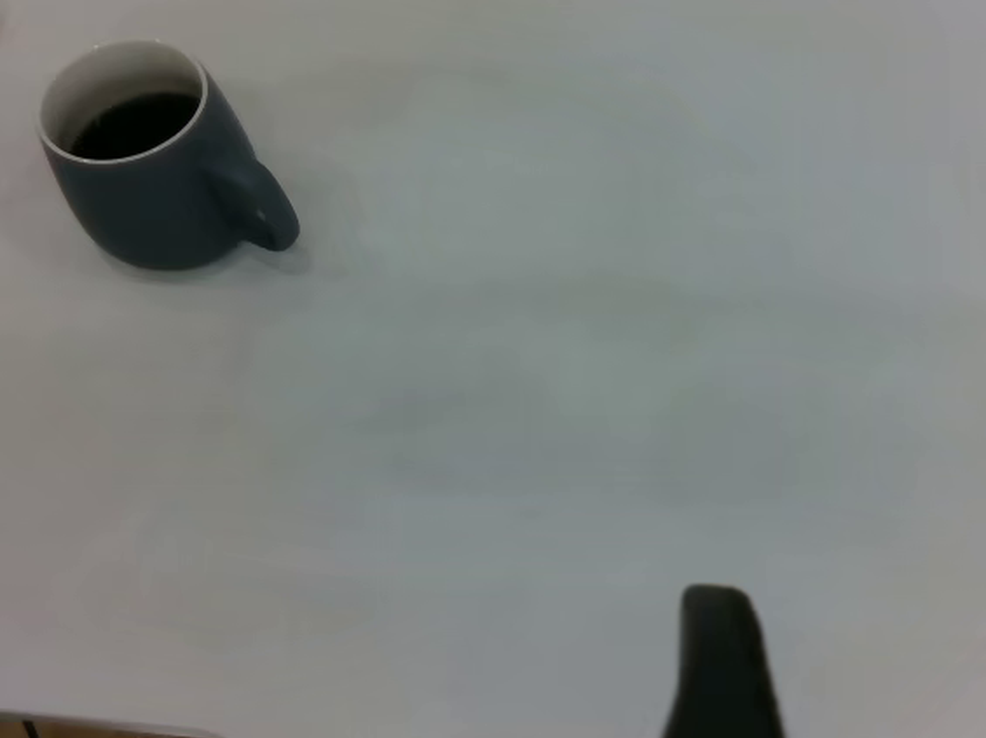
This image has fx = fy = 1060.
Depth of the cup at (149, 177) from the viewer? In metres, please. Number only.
0.503
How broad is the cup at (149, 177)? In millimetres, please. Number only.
95
